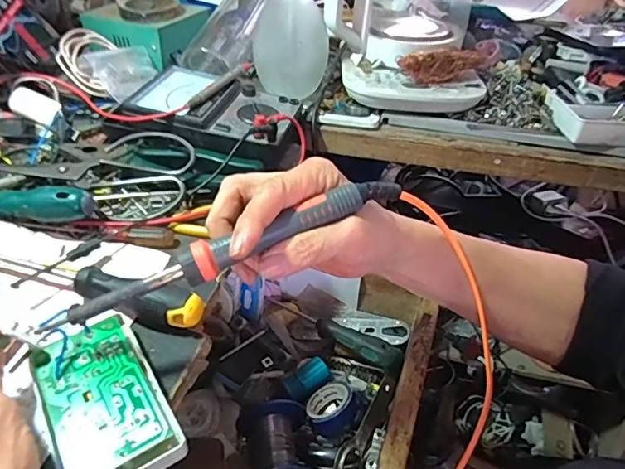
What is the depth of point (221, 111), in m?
0.516
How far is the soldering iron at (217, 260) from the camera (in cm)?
30.6
